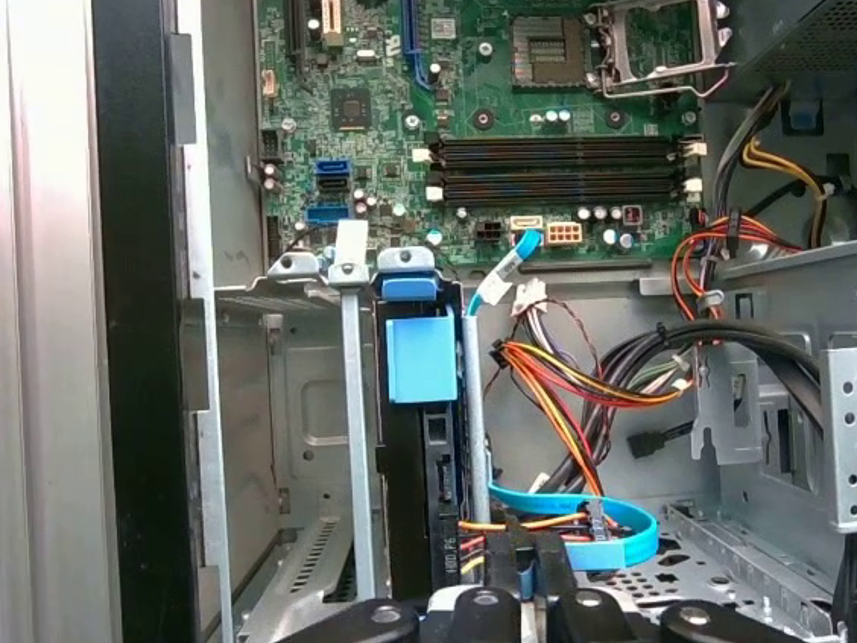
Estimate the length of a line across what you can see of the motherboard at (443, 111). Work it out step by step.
Real span: about 24.4 cm
Opposite edges: (262, 111), (698, 111)
Span in pixels = 698 - 262 = 436 px
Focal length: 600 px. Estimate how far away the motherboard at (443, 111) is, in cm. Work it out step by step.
Depth = focal length * real span / span in pixels = 600 * 24.4 / 436 = 33.6 cm
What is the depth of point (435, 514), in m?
0.192
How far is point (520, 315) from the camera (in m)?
0.334
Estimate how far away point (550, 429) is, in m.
0.350
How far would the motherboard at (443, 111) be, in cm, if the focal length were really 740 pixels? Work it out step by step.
Depth = focal length * real span / span in pixels = 740 * 24.4 / 436 = 41.4 cm
